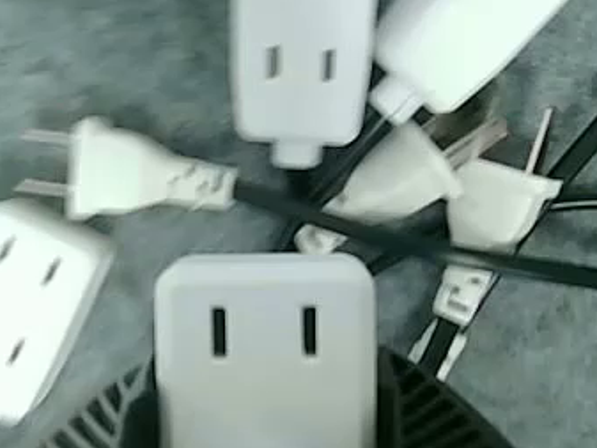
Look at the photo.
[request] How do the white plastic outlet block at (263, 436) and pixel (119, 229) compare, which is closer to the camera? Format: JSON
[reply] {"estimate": "white plastic outlet block at (263, 436)"}
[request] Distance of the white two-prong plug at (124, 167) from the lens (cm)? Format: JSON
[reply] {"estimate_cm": 19.0}
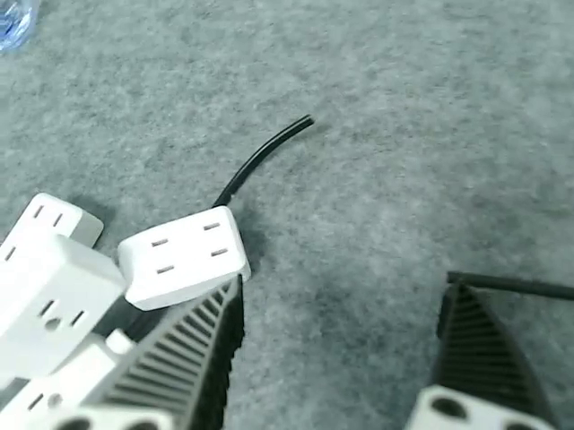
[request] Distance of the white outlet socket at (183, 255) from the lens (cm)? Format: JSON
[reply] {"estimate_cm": 14.2}
